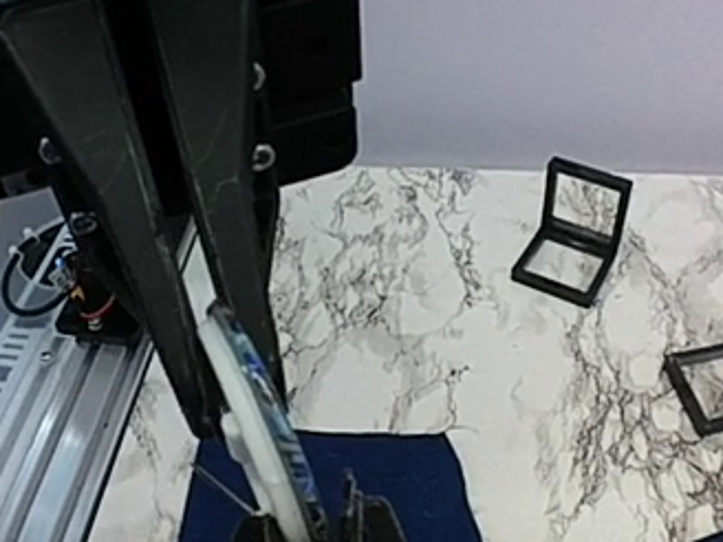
Please report the distance between the lens and pixel (x=225, y=380). Measure in centimeters. 9.5 cm
Compare pixel (x=285, y=454) with pixel (x=693, y=377): which one is closer to the camera? pixel (x=285, y=454)
How distant is pixel (x=192, y=488) from pixel (x=549, y=236) in centimeters? 35.4 cm
I need the actual distance from pixel (x=225, y=380) to pixel (x=693, y=377), not the on-screen one. Measure in centimeters. 49.6 cm
